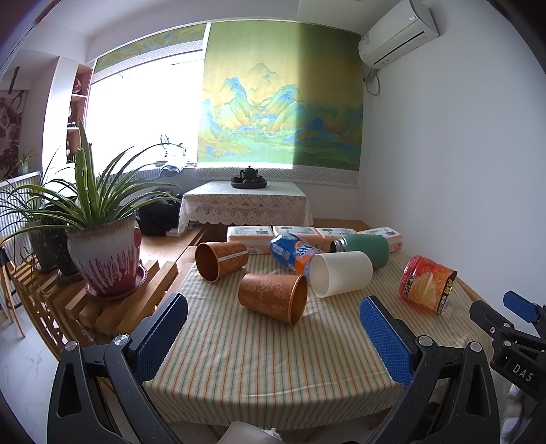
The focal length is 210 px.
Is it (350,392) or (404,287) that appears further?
(404,287)

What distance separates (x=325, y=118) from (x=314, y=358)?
1840 mm

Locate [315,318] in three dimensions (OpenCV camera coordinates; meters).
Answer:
(0.062, 0.129, 0.292)

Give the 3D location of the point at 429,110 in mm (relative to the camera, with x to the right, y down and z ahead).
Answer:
(950, -743, 854)

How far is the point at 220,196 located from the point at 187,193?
200 millimetres

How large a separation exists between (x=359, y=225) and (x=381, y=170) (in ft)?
1.78

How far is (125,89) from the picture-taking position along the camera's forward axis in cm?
176.8

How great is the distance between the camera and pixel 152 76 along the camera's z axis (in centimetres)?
177.1

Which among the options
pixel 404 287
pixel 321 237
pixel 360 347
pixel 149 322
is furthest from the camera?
pixel 321 237

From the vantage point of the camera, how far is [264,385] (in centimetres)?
18.3

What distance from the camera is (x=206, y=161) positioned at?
1.71m

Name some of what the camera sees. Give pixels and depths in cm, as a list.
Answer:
- potted plant [102, 238]: 24.6 cm
- striped tablecloth [258, 355]: 22.5 cm

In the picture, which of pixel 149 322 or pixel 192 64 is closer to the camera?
pixel 149 322

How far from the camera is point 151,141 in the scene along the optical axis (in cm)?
211.1

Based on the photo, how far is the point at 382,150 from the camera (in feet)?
4.92

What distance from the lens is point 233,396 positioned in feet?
0.54

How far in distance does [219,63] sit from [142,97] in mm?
1297

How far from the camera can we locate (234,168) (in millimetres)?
1716
